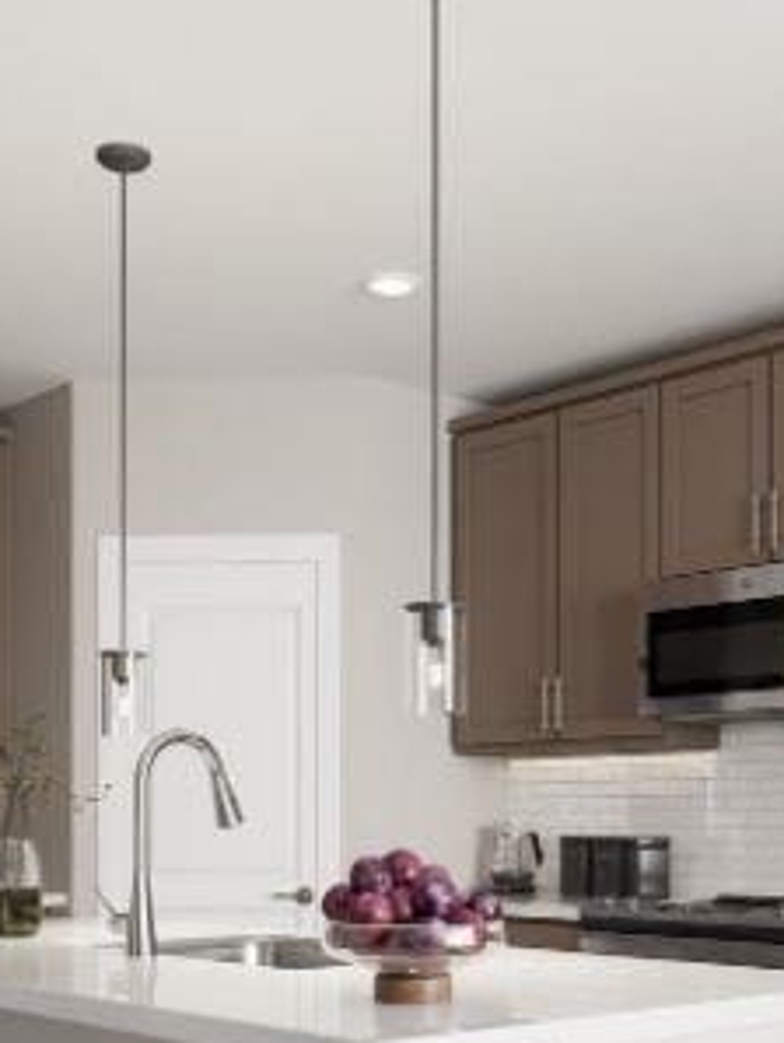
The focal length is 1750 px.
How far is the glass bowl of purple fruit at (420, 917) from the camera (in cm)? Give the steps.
Opposite edges: (324, 893), (452, 990)
Physical size: about 21.4 cm
Size in the image = sqrt((452 - 324)^2 + (990 - 893)^2) = 161 px
Depth = focal length * physical size / size in the image = 1750 * 21.4 / 161 = 232.6 cm
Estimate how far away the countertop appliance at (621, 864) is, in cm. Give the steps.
Opposite edges: (557, 869), (672, 869)
Physical size: about 35.7 cm
Size in the image = 672 - 557 = 115 px
Depth = focal length * physical size / size in the image = 1750 * 35.7 / 115 = 543.3 cm
